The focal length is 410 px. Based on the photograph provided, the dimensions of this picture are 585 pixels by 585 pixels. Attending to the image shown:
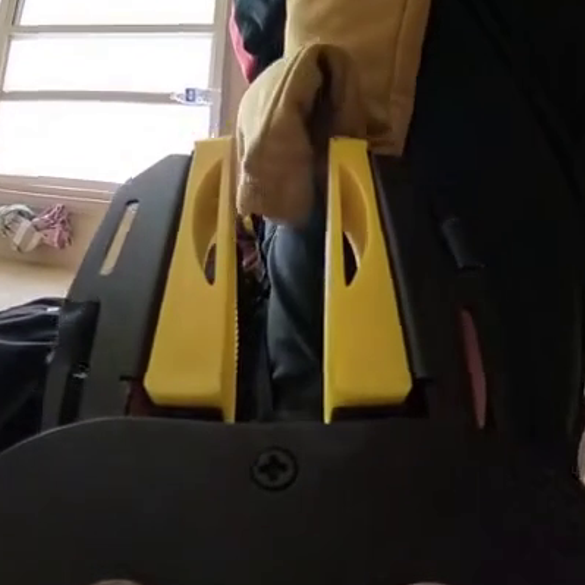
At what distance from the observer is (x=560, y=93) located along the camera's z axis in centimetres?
21.1

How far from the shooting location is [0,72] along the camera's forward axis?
173.3cm

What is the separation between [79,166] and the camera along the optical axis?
1893 millimetres

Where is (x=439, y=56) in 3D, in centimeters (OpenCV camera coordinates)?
(8.5, -12.5, 19.4)

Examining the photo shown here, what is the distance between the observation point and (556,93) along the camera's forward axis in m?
0.210

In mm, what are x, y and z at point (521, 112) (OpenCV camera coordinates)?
(136, -95, 203)

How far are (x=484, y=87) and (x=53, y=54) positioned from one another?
2.374m

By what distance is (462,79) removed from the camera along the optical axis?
0.645 feet

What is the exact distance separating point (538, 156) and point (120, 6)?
2272 mm

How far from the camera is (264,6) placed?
2.076ft

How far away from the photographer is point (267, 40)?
713 mm

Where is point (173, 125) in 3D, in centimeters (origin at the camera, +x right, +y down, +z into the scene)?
(-58.9, -79.5, 184.1)

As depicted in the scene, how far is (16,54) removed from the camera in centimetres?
172.7

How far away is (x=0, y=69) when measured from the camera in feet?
5.661
